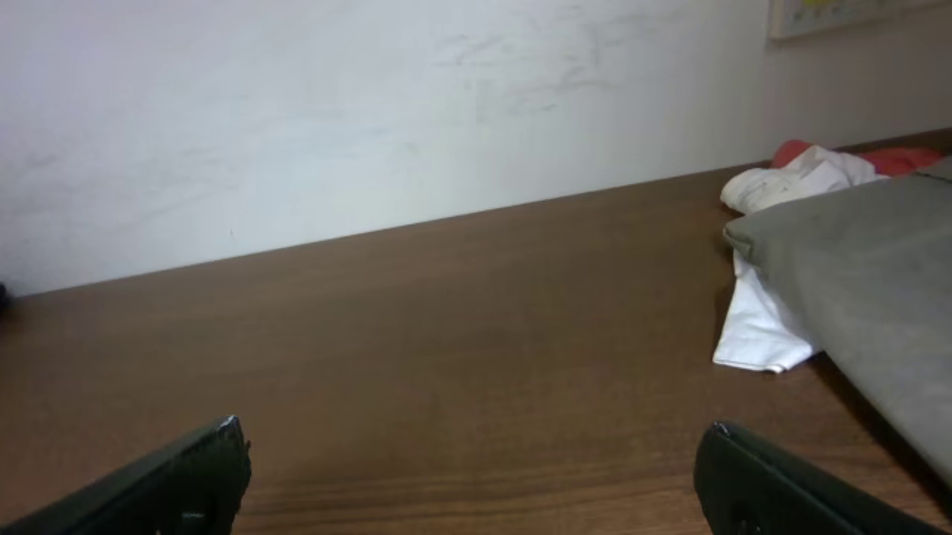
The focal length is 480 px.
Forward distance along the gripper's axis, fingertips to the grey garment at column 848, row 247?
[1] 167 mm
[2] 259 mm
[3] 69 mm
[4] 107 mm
2
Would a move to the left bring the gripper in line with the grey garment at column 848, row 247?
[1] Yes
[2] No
2
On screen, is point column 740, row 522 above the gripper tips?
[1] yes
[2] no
2
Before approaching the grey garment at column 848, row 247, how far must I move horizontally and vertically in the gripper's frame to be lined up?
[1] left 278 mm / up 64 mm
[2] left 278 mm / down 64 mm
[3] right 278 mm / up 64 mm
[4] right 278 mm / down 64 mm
4
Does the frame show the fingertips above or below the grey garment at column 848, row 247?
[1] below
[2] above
1
